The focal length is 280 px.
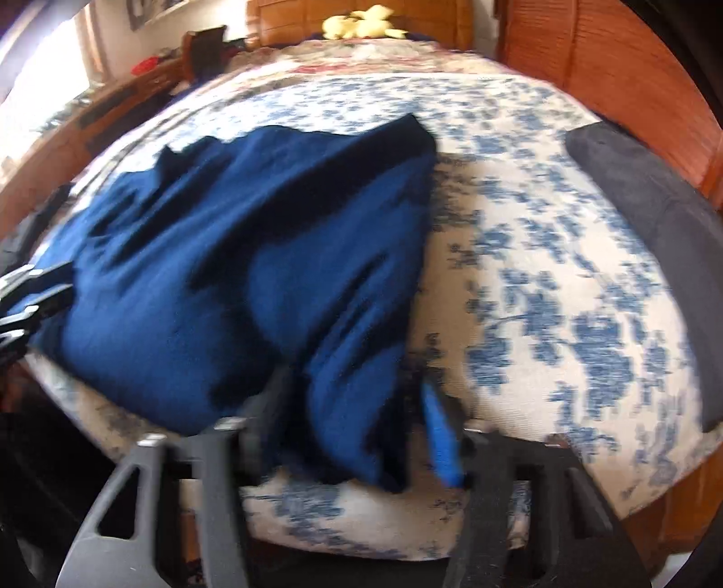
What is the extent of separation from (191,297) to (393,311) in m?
0.10

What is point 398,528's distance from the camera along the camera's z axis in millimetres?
89

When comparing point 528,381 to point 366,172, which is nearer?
point 528,381

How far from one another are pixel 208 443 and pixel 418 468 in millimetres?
86

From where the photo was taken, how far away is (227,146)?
0.27m

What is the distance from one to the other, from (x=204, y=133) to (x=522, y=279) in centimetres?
57.5

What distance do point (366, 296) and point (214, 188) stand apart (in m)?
0.20

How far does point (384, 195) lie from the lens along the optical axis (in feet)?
0.56

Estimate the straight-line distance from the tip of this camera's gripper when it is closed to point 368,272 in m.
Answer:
0.05

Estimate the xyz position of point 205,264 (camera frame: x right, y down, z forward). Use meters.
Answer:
(-0.077, -0.019, 0.130)

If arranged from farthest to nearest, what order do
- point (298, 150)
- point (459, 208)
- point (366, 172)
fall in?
point (298, 150) > point (459, 208) > point (366, 172)

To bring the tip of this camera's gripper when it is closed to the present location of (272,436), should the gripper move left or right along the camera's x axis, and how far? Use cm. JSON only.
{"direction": "left", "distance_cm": 2.6}

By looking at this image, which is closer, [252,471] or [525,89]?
[252,471]

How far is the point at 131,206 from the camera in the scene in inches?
9.09

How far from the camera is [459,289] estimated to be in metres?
0.15

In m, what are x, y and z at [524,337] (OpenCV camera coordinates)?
(0.092, 0.020, 0.128)

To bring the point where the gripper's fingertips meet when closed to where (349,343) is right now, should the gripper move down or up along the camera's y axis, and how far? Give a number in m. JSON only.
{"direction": "up", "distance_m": 0.019}

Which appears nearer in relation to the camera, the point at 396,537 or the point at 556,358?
the point at 396,537

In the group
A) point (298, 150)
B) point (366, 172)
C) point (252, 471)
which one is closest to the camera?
point (252, 471)

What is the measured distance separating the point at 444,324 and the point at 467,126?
13.81 inches

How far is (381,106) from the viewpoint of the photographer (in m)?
0.39

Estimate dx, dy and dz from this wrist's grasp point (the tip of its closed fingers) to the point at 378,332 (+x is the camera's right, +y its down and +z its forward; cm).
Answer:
(0.9, -2.3, -1.6)

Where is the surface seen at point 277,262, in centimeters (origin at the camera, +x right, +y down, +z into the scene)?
(-4.0, -2.0, 14.2)

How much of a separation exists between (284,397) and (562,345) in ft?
0.47

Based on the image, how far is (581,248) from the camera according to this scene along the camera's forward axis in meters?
0.17

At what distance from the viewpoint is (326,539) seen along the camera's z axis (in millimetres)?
91

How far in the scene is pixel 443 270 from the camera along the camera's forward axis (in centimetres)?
16.3
